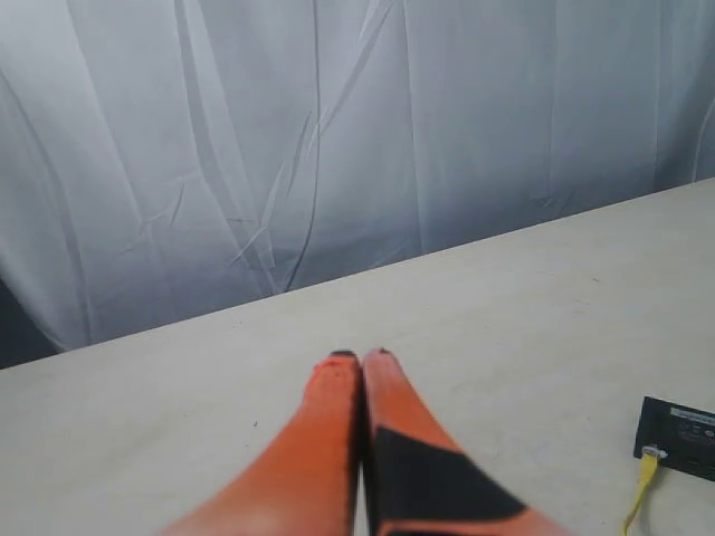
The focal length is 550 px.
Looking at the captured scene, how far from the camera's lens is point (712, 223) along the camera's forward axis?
0.816m

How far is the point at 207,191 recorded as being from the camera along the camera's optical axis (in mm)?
745

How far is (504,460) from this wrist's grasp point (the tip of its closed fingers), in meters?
0.394

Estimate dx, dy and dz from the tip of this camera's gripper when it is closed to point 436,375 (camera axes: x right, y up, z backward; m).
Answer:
(0.081, -0.104, -0.446)

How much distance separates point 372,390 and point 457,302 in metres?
0.603

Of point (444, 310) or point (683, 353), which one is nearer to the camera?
point (683, 353)

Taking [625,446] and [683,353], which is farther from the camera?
[683,353]

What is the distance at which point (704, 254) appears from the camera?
73.8 centimetres

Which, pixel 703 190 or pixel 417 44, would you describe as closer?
pixel 417 44

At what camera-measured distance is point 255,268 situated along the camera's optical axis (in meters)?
0.813

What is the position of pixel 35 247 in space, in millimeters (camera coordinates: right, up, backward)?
(-395, -5, -685)

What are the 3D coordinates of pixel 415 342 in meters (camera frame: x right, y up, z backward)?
(0.067, -0.111, -0.619)

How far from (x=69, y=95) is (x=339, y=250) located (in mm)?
409

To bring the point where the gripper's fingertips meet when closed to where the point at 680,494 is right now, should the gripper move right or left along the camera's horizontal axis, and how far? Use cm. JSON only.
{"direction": "right", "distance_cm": 24.5}

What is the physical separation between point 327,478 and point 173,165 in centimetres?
70.0

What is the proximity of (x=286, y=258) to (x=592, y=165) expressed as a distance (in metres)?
0.539

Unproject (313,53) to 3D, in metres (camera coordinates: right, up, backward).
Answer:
(-0.055, 0.247, -0.715)

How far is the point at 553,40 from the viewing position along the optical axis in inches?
32.25

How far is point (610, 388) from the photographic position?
52.8 cm

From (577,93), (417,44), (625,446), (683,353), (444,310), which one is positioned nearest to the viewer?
(625,446)

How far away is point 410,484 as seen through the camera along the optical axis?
0.070 metres

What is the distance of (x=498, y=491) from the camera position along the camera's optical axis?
0.069 metres

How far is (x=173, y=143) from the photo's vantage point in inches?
27.82

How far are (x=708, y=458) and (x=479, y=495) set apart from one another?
0.464 m

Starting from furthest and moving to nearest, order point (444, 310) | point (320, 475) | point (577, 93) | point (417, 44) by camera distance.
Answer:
point (577, 93)
point (417, 44)
point (444, 310)
point (320, 475)

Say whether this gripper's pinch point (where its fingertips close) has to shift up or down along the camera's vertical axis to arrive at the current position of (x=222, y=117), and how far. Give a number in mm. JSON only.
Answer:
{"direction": "up", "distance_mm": 194}

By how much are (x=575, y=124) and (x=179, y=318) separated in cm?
68.4
